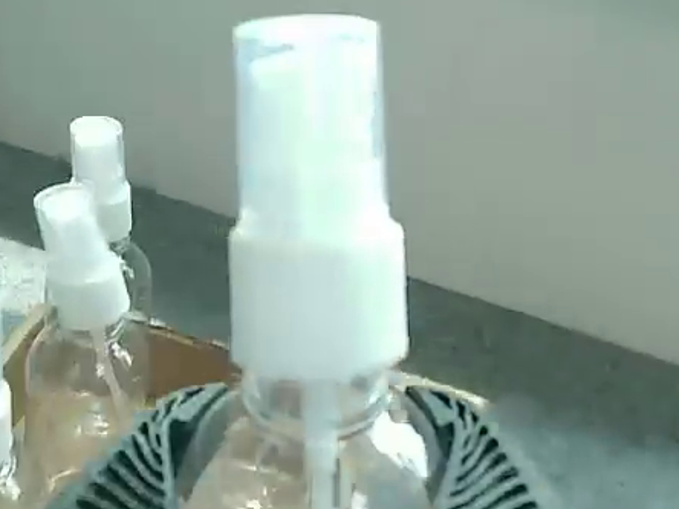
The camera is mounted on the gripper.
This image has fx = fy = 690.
shallower of the surface at (566, 243) and the surface at (321, 236): The surface at (321, 236).
depth of the surface at (337, 439): 93 millimeters.
the surface at (92, 381) depth estimate: 230 millimeters.
3D dist the surface at (321, 236) to the surface at (92, 381): 171 millimeters.
